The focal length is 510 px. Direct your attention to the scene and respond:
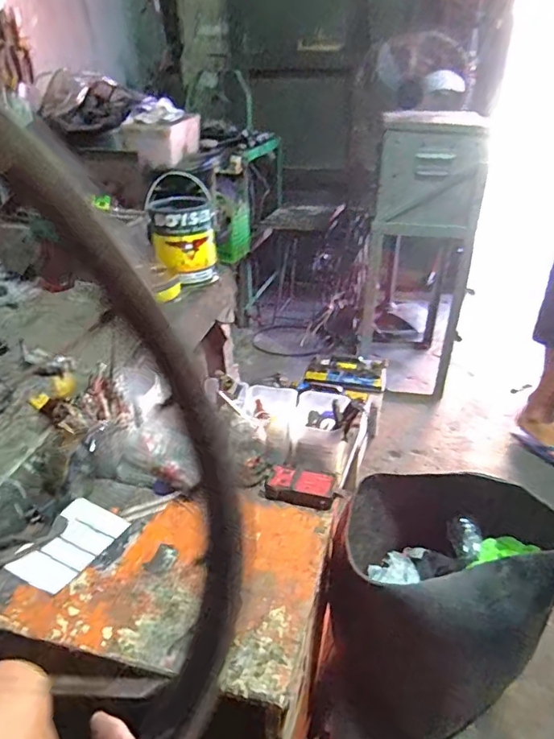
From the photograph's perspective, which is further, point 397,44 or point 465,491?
point 397,44

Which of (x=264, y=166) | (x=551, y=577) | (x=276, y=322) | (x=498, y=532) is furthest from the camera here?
(x=276, y=322)

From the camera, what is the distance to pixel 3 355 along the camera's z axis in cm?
105.7

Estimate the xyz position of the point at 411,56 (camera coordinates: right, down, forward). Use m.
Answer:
(0.491, -1.139, 1.845)

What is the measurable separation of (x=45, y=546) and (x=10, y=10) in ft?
5.053

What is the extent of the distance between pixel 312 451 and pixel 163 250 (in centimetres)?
73.9

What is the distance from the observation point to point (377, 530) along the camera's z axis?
1.036 metres

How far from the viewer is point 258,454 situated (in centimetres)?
80.7

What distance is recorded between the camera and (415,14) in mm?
2153

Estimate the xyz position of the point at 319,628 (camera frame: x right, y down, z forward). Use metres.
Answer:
(0.083, 0.508, 0.995)

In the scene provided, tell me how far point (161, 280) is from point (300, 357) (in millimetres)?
961

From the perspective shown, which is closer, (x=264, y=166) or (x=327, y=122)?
(x=264, y=166)

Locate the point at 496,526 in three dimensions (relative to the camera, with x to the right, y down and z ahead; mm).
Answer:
(419, 301, 968)

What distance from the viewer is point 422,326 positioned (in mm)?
2256

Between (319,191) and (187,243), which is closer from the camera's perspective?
(187,243)

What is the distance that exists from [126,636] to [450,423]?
138.5cm

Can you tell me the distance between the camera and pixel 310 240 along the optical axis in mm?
2350

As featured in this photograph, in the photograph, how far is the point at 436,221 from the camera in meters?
1.567

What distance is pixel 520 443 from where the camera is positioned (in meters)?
1.655

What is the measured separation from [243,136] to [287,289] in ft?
2.317

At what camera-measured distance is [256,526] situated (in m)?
0.759

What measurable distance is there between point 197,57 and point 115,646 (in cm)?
257.9

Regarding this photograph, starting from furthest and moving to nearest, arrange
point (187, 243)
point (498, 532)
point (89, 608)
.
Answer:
point (187, 243) → point (498, 532) → point (89, 608)
